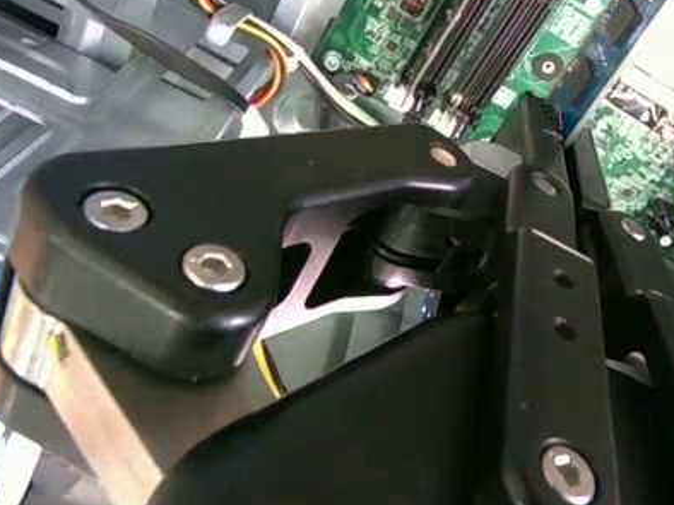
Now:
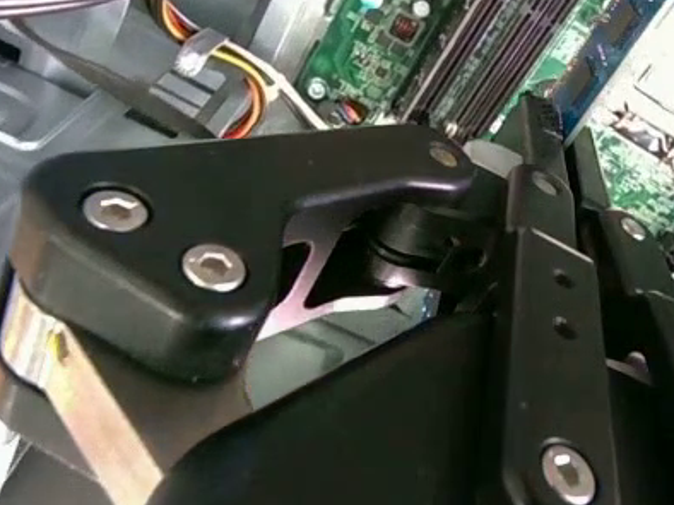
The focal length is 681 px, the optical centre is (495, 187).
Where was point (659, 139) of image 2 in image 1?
[649, 109]
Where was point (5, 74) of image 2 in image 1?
[45, 47]
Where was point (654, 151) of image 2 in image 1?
[645, 121]
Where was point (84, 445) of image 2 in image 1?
on the gripper
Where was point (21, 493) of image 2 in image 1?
hidden
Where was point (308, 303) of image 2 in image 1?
on the gripper
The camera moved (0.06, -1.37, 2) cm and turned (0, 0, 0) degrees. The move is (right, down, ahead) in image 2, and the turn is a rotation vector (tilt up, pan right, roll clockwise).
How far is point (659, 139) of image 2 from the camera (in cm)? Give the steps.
Same point in image 1: (649, 109)
Lens distortion: small
Without the rotation = (649, 109) rotated by (0, 0, 0) degrees = (649, 109)
Parallax in y = 109 − 139 = -30 px
Pixels from centre = 109 − 187 = -78 px
Depth = (focal length × move down − pixels from centre × move ahead) ÷ parallax = (681 × (-1.37) − (-78) × 2) ÷ (-30) = (-932.97 − (-156)) ÷ (-30) = -776.97 ÷ (-30) = 25.9 cm
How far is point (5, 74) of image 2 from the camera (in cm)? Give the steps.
Same point in image 1: (45, 47)
Lens distortion: too large to triangulate
Depth by eye ≈ 24.1 cm
